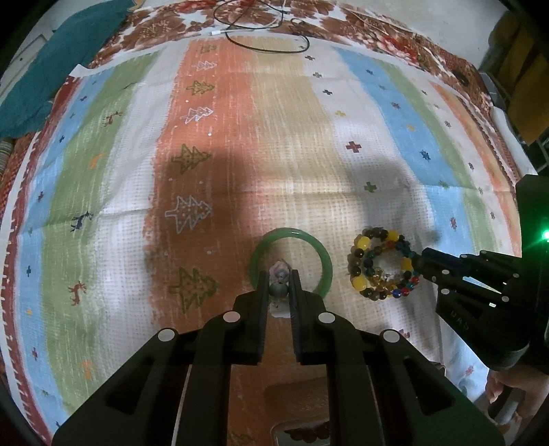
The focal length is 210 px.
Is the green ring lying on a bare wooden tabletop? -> No, it's on a striped cloth.
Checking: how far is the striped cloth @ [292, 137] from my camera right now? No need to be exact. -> Close to 23 cm.
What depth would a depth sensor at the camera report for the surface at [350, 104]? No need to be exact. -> Estimated at 27 cm.
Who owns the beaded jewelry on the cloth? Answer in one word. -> Unknown
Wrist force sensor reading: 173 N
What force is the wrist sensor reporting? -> The wrist sensor is reporting 173 N.
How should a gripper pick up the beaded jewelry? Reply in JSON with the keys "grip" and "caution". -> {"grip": "pinch a few beads together gently and lift slowly", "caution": "avoid pulling hard, as the strand could snap or snag the cloth"}
